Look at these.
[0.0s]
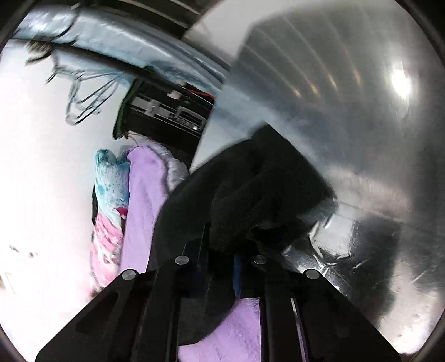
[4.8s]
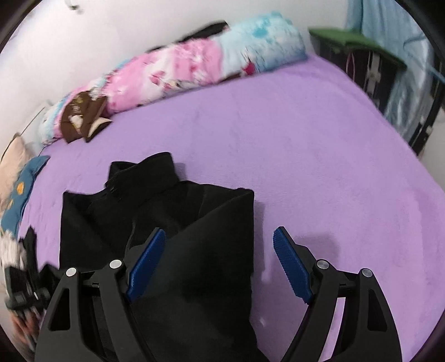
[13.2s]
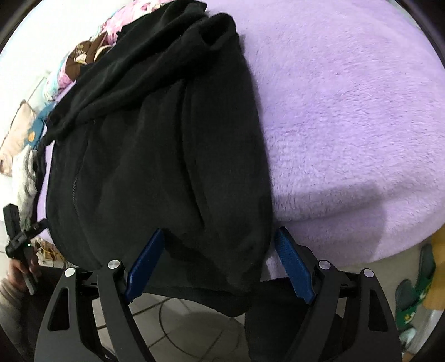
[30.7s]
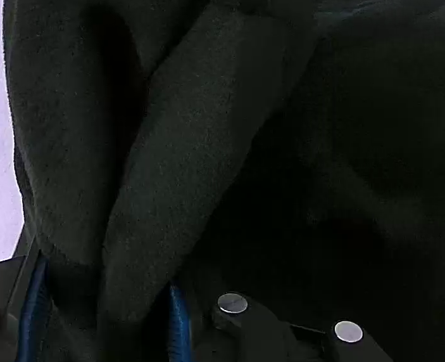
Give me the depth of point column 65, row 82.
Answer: about 72 millimeters
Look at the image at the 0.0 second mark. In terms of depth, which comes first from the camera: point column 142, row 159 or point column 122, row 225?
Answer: point column 142, row 159
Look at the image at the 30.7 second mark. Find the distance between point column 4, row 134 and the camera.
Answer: about 325 millimeters
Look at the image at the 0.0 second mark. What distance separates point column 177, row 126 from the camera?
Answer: about 752 millimeters
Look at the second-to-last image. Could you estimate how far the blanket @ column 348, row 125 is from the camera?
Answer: about 81 millimeters
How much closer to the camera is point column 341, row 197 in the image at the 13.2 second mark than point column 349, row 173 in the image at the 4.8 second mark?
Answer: 135 millimeters
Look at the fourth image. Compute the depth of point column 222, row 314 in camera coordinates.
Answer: about 81 millimeters
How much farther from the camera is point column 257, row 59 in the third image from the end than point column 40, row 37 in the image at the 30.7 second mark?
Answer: 421 millimeters
